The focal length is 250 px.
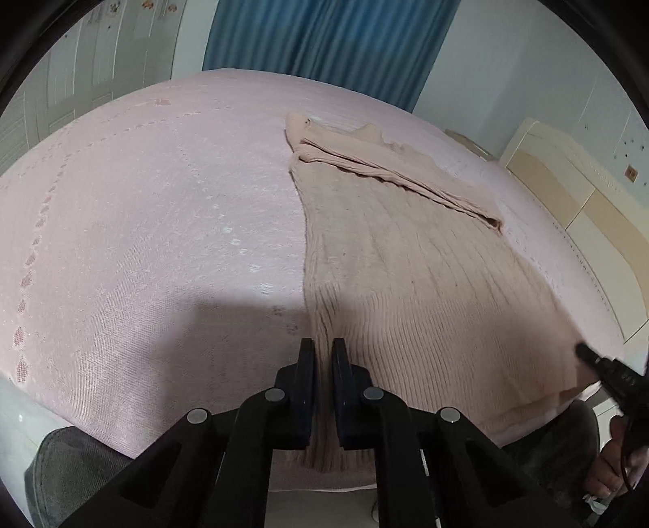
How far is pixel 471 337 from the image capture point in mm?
168

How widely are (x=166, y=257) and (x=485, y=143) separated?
2563mm

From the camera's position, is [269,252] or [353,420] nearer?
[353,420]

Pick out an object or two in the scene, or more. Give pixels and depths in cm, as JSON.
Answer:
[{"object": "beige ribbed knit sweater", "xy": [406, 277], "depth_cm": 19.0}]

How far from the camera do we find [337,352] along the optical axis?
0.109m

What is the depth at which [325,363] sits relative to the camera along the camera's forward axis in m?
0.122

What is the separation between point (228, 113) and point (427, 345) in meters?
0.479

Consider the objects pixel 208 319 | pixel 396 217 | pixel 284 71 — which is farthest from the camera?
pixel 284 71

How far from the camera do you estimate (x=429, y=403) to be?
12.6cm

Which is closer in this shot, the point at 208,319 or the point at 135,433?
the point at 135,433

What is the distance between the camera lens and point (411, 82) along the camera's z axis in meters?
1.501

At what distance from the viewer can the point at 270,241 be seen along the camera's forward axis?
17.8cm

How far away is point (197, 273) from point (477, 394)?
20.3 centimetres

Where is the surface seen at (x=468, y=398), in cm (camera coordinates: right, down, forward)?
(9.8, 7.8, 13.3)

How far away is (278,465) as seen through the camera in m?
0.089

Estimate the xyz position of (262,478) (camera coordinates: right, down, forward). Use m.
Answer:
(-0.014, 0.048, 0.046)

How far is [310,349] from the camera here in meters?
0.109

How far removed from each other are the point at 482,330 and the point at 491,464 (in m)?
0.163
